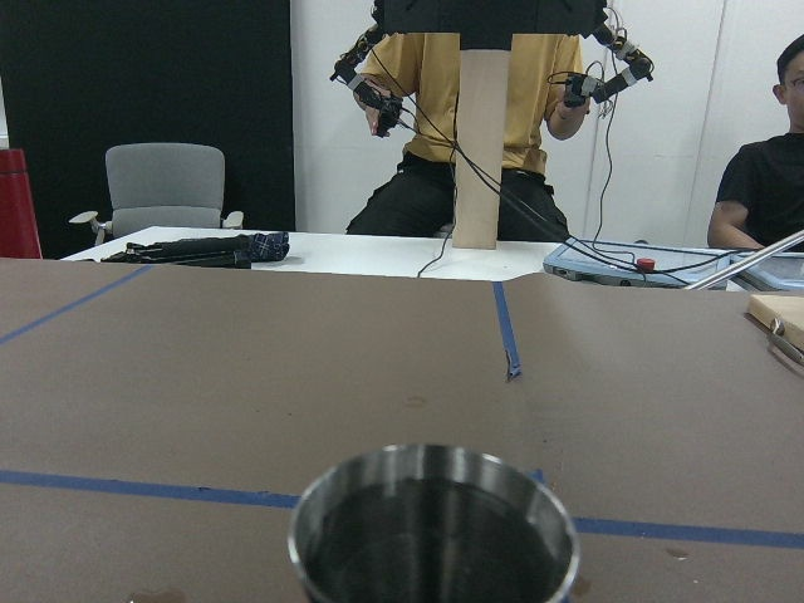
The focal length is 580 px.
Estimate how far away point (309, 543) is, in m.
0.105
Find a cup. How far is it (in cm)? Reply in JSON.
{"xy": [415, 521], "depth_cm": 11.8}
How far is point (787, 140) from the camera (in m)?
1.626
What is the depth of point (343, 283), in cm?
63.2
